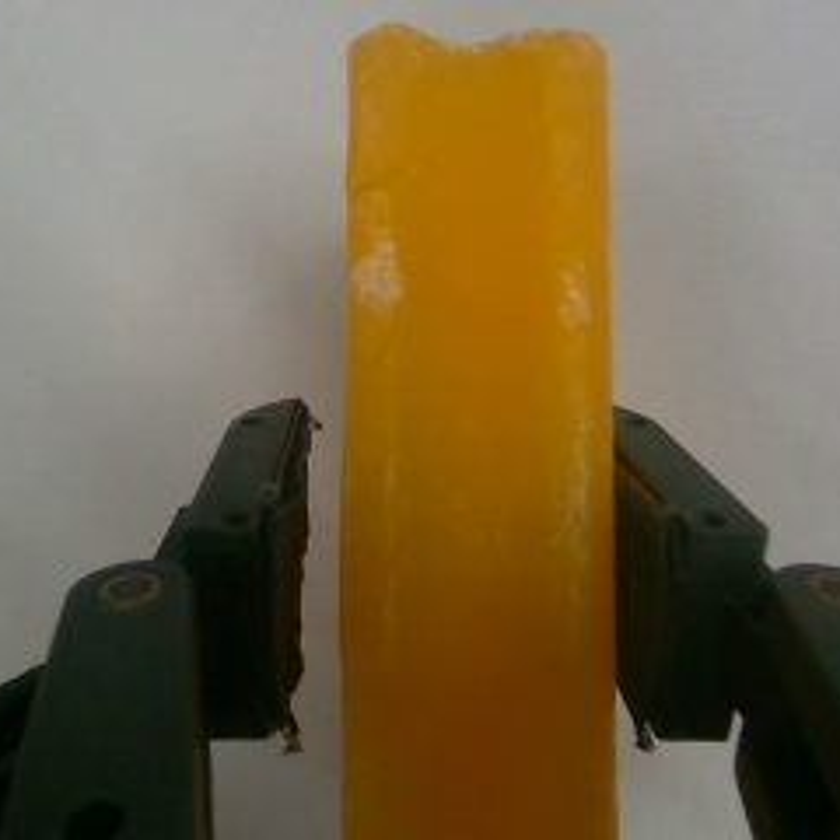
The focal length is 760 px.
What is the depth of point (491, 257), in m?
0.076
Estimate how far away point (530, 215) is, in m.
0.076
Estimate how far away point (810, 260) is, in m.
0.143
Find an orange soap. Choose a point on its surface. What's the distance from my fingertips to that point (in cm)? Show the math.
Where the fingertips would meet: pixel (433, 463), depth ≈ 11.2 cm
Orange soap: pixel (481, 638), depth ≈ 7.5 cm
Forward = object depth − fingertip depth = 7.5 − 11.2 = -3.7 cm
Right of the fingertips ≈ 0.2 cm
Down from the fingertips ≈ 1.5 cm
Distance = √(forward² + right² + down²) = √((-3.7)² + 0.2² + 1.5²) = 4.0 cm
